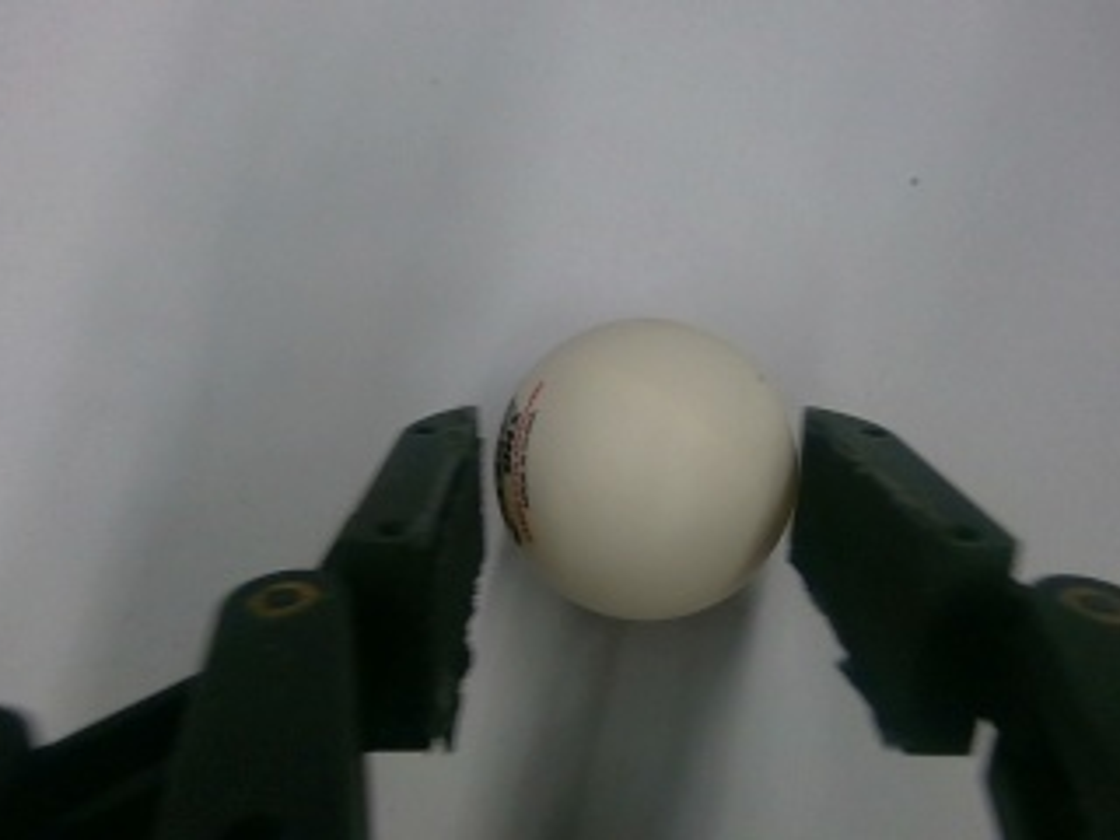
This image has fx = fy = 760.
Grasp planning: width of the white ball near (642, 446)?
In reality, the white ball near (642, 446) is 3.2 centimetres wide.
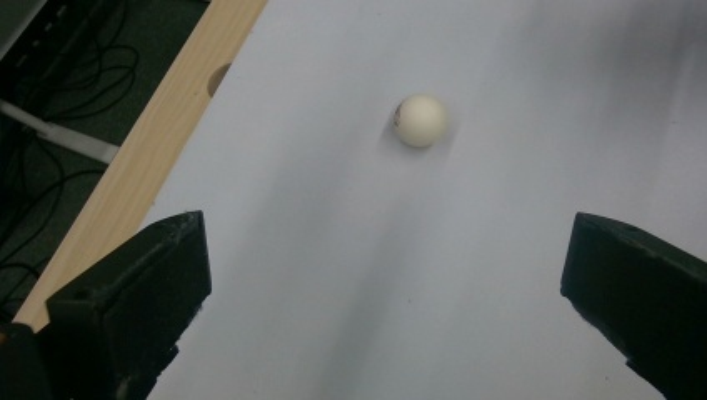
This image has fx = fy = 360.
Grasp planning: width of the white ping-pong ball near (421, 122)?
In reality, the white ping-pong ball near (421, 122) is 3.9 centimetres wide.
